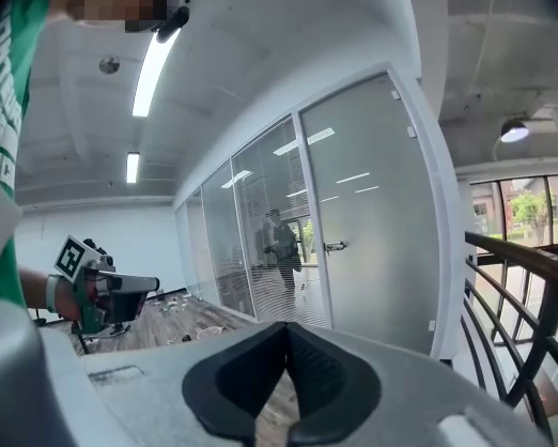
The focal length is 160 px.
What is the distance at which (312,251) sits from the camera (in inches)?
54.18

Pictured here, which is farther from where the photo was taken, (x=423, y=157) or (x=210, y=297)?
(x=210, y=297)

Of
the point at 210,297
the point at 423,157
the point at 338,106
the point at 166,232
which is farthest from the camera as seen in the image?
the point at 166,232

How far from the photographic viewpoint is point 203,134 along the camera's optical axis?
2.73 m

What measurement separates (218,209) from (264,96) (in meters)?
1.64

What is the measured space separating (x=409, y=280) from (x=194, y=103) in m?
3.58

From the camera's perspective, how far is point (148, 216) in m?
3.80

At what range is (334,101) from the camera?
1.17 meters

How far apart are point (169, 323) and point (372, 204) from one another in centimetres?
327.8

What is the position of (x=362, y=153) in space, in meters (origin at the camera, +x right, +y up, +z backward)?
(0.607, 0.526, -1.061)

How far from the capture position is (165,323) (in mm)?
2130

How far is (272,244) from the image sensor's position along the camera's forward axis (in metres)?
1.70

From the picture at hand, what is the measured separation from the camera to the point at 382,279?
3.265 feet

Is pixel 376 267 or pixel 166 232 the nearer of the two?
pixel 376 267

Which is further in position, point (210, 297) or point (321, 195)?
point (210, 297)

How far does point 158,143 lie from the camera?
293.1 centimetres

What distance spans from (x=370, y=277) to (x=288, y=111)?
1660mm

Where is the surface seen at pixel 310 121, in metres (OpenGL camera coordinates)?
(0.274, 0.930, -1.332)

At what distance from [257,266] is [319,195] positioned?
112.5 cm

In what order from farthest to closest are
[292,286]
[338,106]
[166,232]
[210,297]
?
[166,232] > [210,297] > [292,286] > [338,106]

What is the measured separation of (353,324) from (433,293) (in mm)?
689

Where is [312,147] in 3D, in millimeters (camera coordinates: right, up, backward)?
(288, 674, -1339)

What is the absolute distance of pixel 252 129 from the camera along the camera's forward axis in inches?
70.14
